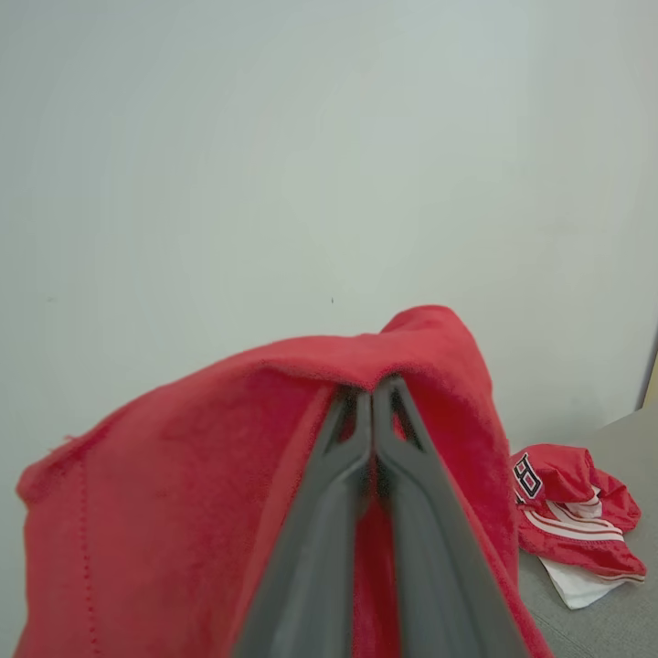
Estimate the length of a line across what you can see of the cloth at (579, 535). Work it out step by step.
Real span: about 18.2 cm
Edge pixels: (570, 447), (587, 605)
Span in the image = sqrt((587 - 570)^2 + (605 - 447)^2) = 159 px
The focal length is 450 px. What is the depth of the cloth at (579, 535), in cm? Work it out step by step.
Distance from the camera = focal length * real span / span in the image = 450 * 18.2 / 159 = 51.5 cm
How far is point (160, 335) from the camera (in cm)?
54.5
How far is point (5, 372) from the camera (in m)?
0.455
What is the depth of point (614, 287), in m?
1.273
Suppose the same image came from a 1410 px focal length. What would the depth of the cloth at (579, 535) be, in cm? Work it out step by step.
Distance from the camera = focal length * real span / span in the image = 1410 * 18.2 / 159 = 161.4 cm
